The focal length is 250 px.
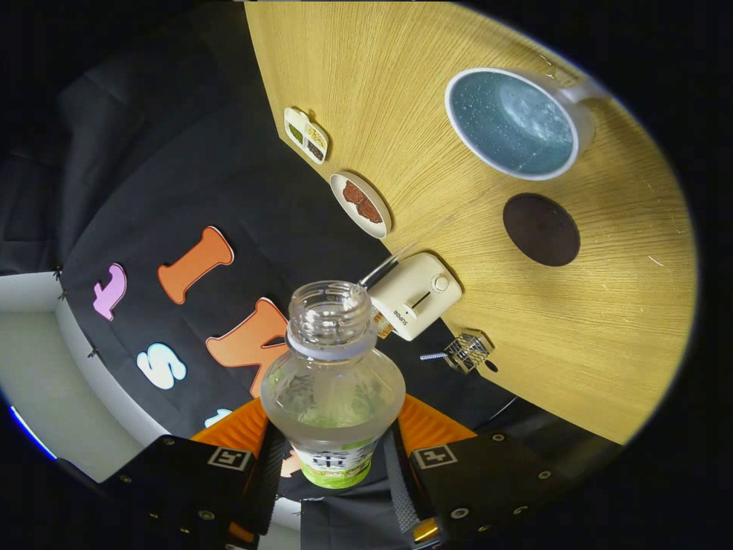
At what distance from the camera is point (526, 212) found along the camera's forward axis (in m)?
0.202

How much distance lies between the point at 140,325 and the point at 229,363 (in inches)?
15.09

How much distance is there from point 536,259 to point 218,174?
33.07 inches

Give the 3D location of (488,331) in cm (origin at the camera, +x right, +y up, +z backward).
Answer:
(24.8, -12.6, -44.9)

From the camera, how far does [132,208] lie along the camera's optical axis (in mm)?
582

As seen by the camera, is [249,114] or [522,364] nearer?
[522,364]

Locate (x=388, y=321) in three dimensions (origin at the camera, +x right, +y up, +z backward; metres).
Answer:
(0.037, -0.087, -0.409)

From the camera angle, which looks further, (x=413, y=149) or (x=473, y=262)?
(x=473, y=262)

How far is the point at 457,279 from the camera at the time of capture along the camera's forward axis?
0.428 metres

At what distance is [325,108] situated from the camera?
0.319m

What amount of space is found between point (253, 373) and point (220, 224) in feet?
1.719

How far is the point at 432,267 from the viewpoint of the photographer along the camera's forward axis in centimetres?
41.0

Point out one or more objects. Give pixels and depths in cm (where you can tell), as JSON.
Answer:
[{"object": "cup", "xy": [515, 123]}, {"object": "small white appliance", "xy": [413, 294], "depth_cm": 39.6}, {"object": "bottle", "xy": [333, 385], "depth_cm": 8.3}, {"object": "dark coaster", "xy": [540, 229], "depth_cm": 19.9}]

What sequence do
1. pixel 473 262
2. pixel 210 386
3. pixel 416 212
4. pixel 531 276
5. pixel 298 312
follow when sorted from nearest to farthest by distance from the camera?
pixel 298 312
pixel 531 276
pixel 473 262
pixel 416 212
pixel 210 386

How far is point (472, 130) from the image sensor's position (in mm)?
115

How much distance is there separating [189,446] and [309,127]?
1.742ft

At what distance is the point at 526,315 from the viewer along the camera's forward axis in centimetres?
30.9

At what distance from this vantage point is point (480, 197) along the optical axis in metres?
0.251
